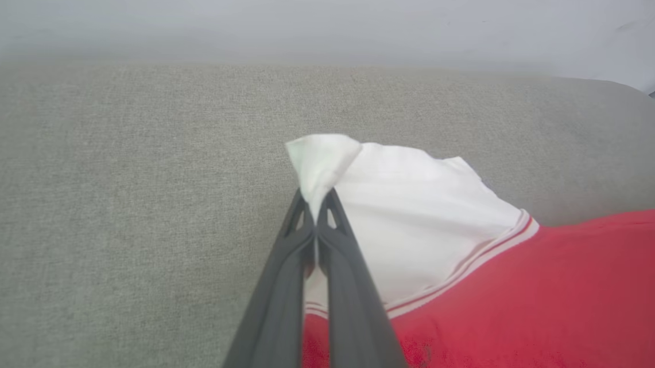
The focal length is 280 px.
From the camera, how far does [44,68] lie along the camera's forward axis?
24.8cm

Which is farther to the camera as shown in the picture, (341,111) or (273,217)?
(341,111)

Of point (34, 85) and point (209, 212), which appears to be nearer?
point (209, 212)

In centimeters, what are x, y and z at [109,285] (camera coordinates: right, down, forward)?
(-13.9, 6.5, 17.8)

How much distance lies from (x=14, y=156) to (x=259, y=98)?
0.197m

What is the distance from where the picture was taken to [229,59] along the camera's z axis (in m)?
0.446

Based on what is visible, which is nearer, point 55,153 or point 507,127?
point 55,153

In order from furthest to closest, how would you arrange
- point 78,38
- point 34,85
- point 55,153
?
1. point 78,38
2. point 34,85
3. point 55,153

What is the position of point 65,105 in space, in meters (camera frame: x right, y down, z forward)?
(-0.226, -0.067, 0.231)

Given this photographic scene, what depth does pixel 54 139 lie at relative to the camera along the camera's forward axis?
214mm

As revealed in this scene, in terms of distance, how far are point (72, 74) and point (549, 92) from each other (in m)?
0.580

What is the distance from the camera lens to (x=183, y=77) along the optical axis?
272 mm

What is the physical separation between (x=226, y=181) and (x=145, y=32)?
326mm

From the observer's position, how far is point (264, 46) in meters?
0.436

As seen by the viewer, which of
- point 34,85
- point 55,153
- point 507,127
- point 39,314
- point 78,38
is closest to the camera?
point 39,314

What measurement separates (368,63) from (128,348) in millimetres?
501

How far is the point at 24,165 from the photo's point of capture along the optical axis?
0.656 ft

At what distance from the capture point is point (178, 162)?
0.736 ft

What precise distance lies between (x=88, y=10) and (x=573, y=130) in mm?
656

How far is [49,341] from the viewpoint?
0.522 feet

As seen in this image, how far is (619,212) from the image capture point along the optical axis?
0.299 metres

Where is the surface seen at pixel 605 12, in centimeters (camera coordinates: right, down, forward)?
(51.4, -31.7, 47.2)

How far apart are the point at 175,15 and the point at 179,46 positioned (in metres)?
0.051
